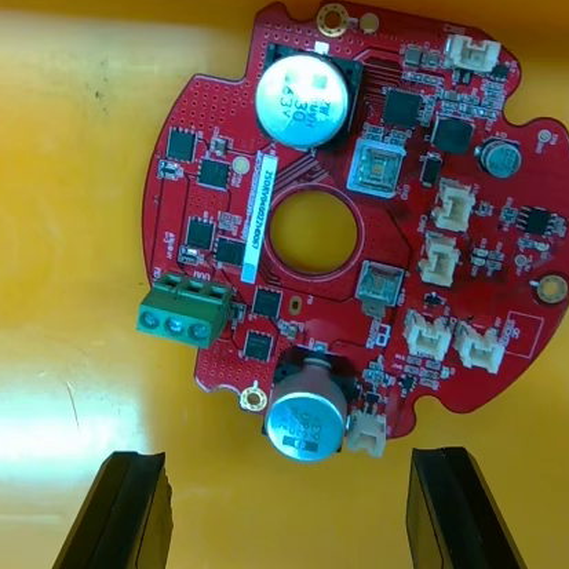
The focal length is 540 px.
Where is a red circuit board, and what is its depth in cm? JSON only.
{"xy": [504, 292], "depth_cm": 11.1}
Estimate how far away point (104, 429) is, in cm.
13.4
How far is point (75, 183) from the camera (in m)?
0.116
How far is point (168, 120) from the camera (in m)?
0.110
